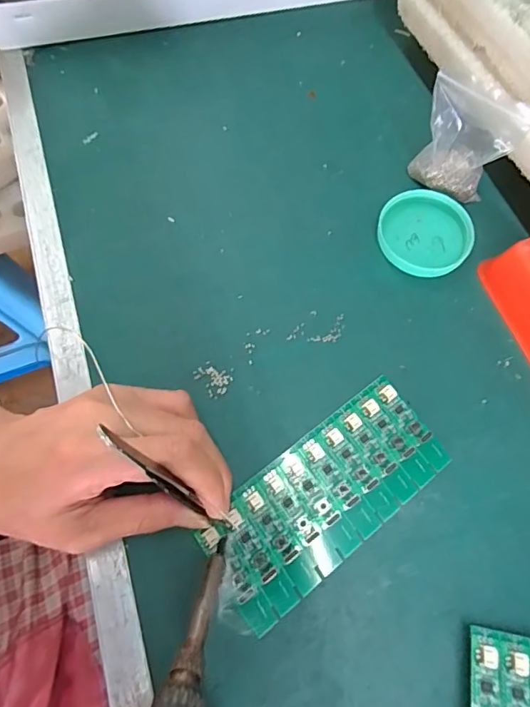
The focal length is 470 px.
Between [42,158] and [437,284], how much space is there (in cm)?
31.2

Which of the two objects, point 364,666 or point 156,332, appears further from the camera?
point 156,332

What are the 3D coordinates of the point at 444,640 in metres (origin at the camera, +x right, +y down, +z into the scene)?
(0.094, 0.143, 0.254)

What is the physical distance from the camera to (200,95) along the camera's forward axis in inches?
14.96

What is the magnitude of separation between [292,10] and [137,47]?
5.90 inches

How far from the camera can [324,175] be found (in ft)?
1.15

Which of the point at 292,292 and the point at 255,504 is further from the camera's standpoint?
the point at 292,292

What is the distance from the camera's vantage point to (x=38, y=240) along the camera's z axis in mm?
337

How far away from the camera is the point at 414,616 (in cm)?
25.9

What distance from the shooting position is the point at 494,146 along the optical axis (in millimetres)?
295

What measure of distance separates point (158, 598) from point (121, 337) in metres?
0.15

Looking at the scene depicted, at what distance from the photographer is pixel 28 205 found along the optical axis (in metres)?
0.34

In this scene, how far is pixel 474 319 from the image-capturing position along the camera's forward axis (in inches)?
12.11

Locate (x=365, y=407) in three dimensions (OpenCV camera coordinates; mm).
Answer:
(63, 30, 288)

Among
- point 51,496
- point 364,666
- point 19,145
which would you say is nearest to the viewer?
point 51,496

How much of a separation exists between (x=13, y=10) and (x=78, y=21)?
0.05m

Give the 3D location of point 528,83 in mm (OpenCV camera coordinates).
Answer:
(173, -178, 271)

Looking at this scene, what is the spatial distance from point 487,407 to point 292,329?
0.436 ft

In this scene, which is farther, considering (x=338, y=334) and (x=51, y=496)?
(x=338, y=334)

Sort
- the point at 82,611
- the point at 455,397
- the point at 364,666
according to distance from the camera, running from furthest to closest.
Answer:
the point at 82,611 > the point at 455,397 > the point at 364,666

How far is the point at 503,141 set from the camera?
29.0cm

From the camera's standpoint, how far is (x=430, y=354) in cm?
30.1
